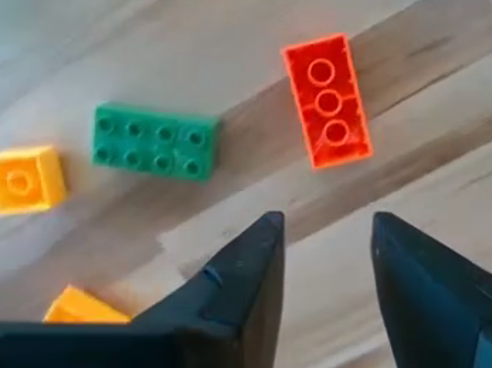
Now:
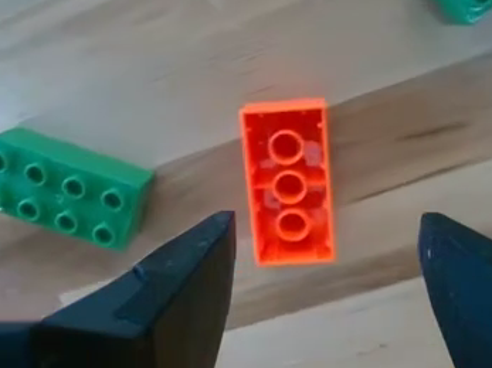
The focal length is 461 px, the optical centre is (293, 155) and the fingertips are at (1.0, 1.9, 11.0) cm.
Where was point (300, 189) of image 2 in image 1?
[337, 103]
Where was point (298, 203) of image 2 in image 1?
[337, 114]
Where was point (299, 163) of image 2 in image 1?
[333, 83]
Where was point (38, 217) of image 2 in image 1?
[140, 163]
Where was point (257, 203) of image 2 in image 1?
[306, 120]
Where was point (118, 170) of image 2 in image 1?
[195, 118]
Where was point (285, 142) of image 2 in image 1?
[320, 68]
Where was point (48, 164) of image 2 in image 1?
[143, 119]
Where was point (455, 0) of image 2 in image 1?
out of view
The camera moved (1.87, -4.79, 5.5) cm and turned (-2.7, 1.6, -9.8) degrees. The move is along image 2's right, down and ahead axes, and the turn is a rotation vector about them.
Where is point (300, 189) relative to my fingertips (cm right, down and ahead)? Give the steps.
Same point in image 1: (337, 103)
Lens distortion: small
Corrected for the turn = (337, 103) rotated by (2.7, -1.6, 9.8) degrees = (334, 88)
Parallax in y = 88 - 189 = -101 px
Pixels from centre = 88 - 155 = -67 px
Depth = (focal length * move down - pixels from centre * move ahead) / parallax = (461 * (-4.79) - (-67) * 5.5) / (-101) = (-2208.19 - (-368.5)) / (-101) = -1839.69 / (-101) = 18.2 cm
Right of the camera = (x - centre x) * depth / focal length = (300 - 293) * 18.2 / 461 = 0.3 cm
Down from the camera = (y - centre y) * depth / focal length = (189 - 155) * 18.2 / 461 = 1.3 cm
Offset = (right, down, depth) - fingertips = (0.3, 1.3, 18.2) - (1.0, 1.9, 11.0) = (-0.7, -0.6, 7.2) cm
Between the fingers? no
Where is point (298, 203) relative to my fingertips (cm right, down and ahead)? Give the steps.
Same point in image 1: (337, 114)
Lens distortion: small
Corrected for the turn = (337, 114) rotated by (2.7, -1.6, 9.8) degrees = (332, 99)
Parallax in y = 99 - 203 = -104 px
Pixels from centre = 99 - 155 = -56 px
Depth = (focal length * move down - pixels from centre * move ahead) / parallax = (461 * (-4.79) - (-56) * 5.5) / (-104) = (-2208.19 - (-308)) / (-104) = -1900.19 / (-104) = 18.3 cm
Right of the camera = (x - centre x) * depth / focal length = (298 - 293) * 18.3 / 461 = 0.2 cm
Down from the camera = (y - centre y) * depth / focal length = (203 - 155) * 18.3 / 461 = 1.9 cm
Offset = (right, down, depth) - fingertips = (0.2, 1.9, 18.3) - (1.0, 1.9, 11.0) = (-0.8, 0.0, 7.3) cm
Between the fingers? no
